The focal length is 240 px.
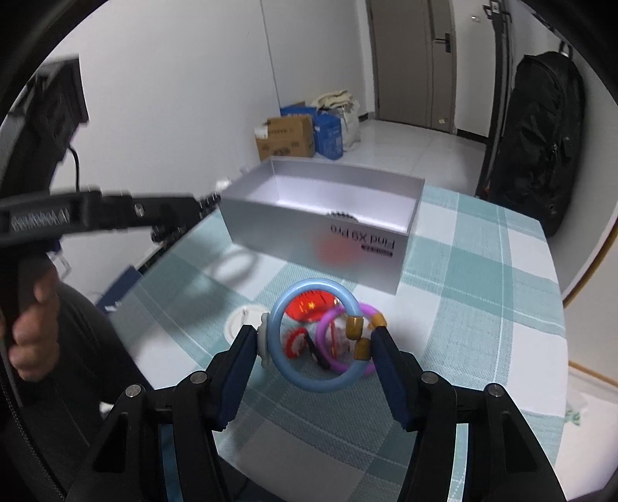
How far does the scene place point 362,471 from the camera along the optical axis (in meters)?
0.10

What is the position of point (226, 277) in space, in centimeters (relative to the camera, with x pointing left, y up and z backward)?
(8.4, -0.9, -21.7)

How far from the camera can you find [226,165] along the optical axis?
103.0 centimetres

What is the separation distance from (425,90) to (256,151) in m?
1.77

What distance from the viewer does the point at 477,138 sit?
1612mm

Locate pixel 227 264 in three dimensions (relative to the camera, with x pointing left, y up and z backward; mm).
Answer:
(88, 4, -229)

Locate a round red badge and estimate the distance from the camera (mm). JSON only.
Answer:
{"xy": [309, 304], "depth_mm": 179}

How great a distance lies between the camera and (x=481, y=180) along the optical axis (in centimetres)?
79.4

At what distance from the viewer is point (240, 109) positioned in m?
0.94

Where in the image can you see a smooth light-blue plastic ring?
(286, 328)

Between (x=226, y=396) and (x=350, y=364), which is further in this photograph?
(x=350, y=364)

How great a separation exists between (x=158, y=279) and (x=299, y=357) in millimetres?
183

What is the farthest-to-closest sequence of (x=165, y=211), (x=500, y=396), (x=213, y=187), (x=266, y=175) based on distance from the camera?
(x=213, y=187) → (x=266, y=175) → (x=165, y=211) → (x=500, y=396)

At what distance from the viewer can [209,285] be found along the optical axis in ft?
0.69

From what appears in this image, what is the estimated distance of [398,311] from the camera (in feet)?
0.57

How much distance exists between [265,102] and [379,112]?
5.094 feet

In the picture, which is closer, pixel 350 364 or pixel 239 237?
pixel 350 364

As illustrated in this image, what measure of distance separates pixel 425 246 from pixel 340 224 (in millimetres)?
109

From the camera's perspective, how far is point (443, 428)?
48mm
